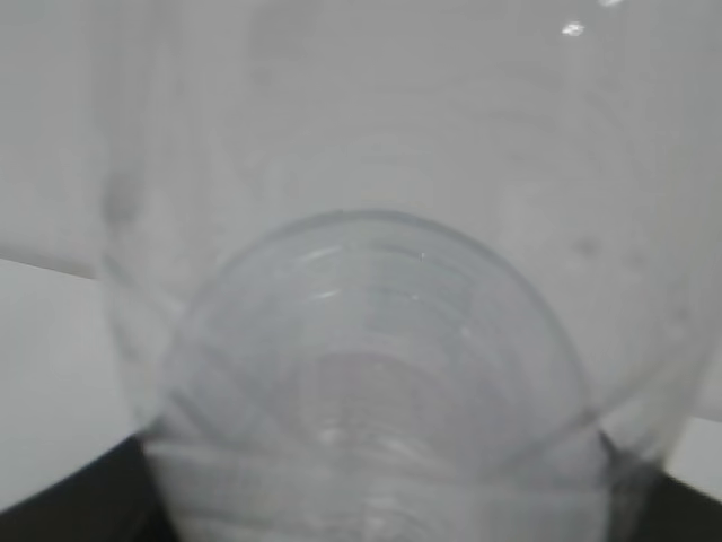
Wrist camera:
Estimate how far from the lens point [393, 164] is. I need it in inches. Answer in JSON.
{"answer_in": 14.9}

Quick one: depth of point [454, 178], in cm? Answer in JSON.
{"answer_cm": 37.8}

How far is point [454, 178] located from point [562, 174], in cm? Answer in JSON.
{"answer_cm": 7.0}

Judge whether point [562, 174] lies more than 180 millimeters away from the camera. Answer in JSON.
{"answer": true}

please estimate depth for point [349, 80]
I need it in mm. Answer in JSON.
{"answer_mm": 356}

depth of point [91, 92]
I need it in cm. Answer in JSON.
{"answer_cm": 39.5}

